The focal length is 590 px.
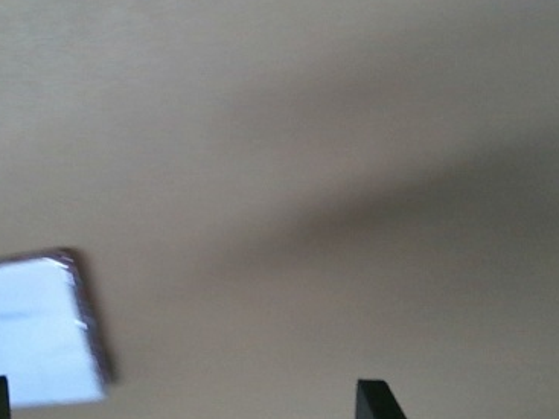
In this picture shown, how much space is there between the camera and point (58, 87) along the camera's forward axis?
0.945ft

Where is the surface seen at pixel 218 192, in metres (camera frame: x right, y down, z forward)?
(-0.032, -0.009, 0.302)

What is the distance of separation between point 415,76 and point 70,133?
17.4cm

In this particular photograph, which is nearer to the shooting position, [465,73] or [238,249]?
[465,73]

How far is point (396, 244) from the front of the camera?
308 millimetres

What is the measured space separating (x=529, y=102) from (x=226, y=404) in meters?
0.22

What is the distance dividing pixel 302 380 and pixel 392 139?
14.0cm

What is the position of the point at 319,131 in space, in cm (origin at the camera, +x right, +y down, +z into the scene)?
(1.9, -3.9, 29.2)

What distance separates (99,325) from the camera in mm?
325

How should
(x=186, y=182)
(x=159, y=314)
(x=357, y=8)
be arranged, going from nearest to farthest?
1. (x=357, y=8)
2. (x=186, y=182)
3. (x=159, y=314)

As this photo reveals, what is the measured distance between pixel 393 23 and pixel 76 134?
0.17 metres

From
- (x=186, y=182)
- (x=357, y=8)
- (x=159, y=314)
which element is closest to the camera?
(x=357, y=8)

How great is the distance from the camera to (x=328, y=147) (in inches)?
11.60

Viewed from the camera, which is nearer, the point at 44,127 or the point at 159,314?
the point at 44,127

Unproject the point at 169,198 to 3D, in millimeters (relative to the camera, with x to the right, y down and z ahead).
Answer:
(-57, -6, 304)

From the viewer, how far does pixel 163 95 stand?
288 mm

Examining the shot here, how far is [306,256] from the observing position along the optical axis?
311mm

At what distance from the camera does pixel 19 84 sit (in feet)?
0.94

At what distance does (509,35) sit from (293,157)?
115 millimetres

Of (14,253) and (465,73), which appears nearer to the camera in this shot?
(465,73)

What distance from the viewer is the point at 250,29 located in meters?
0.28

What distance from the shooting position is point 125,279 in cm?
31.7

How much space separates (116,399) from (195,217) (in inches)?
4.80
